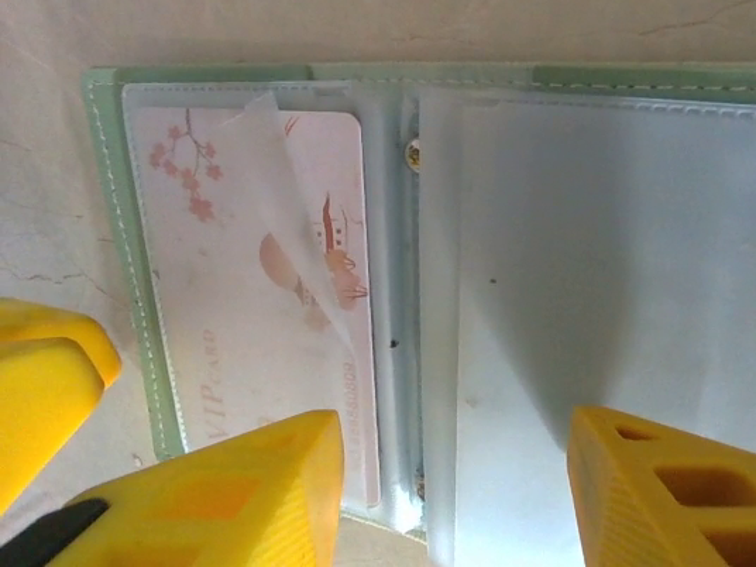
offset fingertips→the holder @ (663, 75), gripper frame, all three axes
A rough figure will do. Don't use digits.
Answer:
right three centimetres, up six centimetres and forward two centimetres
